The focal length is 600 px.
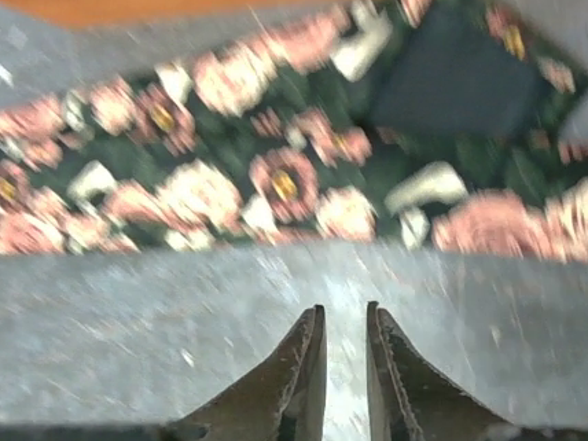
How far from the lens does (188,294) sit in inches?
9.23

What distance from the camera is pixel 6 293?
0.28 meters

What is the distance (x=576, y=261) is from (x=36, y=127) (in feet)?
0.74

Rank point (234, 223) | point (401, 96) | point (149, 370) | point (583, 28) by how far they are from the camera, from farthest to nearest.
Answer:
point (149, 370) > point (234, 223) > point (401, 96) > point (583, 28)

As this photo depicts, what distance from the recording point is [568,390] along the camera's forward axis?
16.8 centimetres

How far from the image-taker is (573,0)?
172 mm

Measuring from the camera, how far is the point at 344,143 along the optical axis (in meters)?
0.20

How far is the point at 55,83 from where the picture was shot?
0.27 m

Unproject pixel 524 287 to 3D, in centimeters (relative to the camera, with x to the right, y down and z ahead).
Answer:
(7.1, 2.1, 17.5)

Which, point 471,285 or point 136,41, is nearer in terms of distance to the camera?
point 471,285

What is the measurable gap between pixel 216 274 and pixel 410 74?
102mm

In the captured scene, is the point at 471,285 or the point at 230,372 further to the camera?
the point at 230,372

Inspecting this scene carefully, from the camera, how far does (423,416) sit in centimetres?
7.8

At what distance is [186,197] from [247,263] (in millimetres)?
33

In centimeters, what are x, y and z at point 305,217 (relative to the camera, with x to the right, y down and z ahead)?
(0.5, -0.1, 20.2)

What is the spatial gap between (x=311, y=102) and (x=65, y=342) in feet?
0.50

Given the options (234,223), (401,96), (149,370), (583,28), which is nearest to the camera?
(583,28)

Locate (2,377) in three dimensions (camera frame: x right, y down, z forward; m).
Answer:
(-0.134, 0.073, 0.283)

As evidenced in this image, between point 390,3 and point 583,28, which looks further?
point 390,3

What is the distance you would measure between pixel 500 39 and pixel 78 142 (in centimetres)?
17.0

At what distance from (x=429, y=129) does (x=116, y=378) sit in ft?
0.54

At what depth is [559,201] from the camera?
16.9 centimetres

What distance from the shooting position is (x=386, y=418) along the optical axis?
8.1cm
